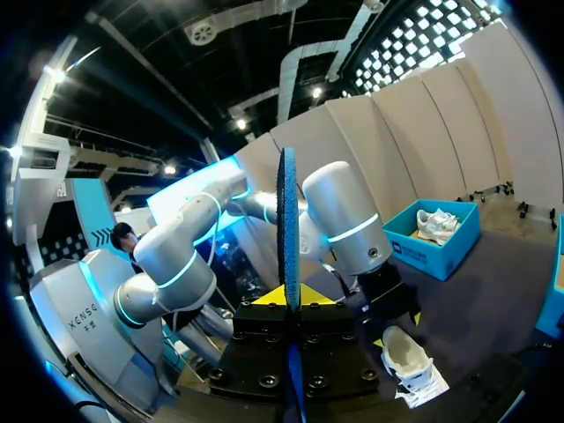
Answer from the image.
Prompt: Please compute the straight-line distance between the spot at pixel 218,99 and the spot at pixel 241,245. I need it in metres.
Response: roughly 4.14 m

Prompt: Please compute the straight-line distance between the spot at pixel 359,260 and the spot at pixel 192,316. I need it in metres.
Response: roughly 1.30 m

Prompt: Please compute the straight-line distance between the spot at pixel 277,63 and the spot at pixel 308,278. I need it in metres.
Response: roughly 4.96 m

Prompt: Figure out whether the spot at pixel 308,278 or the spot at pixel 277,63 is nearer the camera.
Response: the spot at pixel 308,278

